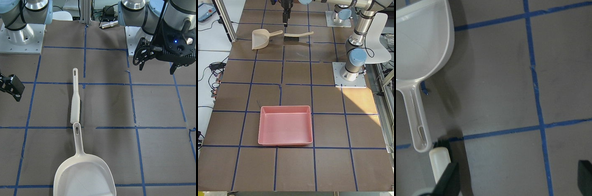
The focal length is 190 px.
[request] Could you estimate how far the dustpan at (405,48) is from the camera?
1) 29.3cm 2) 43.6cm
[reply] 2)
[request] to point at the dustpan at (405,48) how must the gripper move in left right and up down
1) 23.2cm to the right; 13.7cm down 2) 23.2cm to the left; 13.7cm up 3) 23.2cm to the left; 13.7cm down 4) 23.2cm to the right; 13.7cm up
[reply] 2)
